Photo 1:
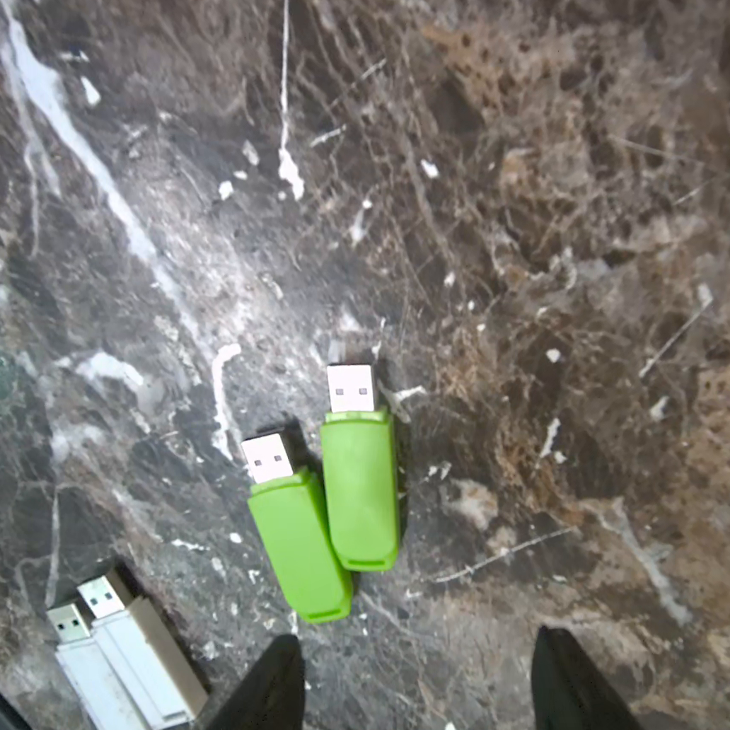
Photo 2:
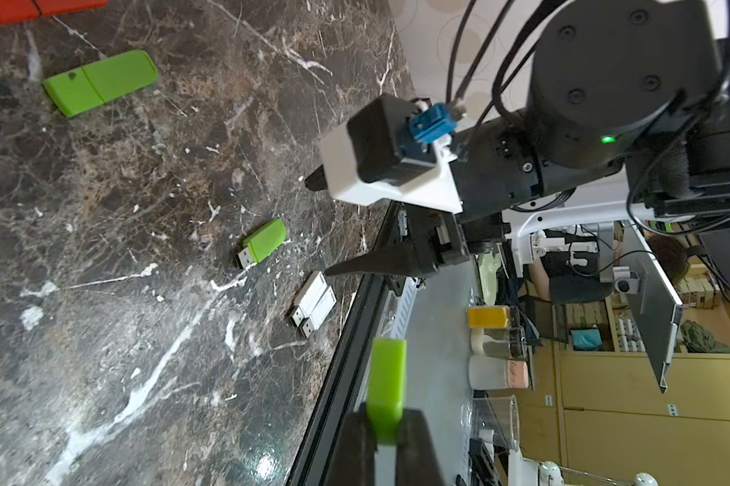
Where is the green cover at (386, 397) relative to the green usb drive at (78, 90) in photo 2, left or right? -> right
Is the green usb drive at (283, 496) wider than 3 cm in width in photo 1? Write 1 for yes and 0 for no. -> 0
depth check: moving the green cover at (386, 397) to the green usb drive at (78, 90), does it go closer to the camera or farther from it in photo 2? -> farther
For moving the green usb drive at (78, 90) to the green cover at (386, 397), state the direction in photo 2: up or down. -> down
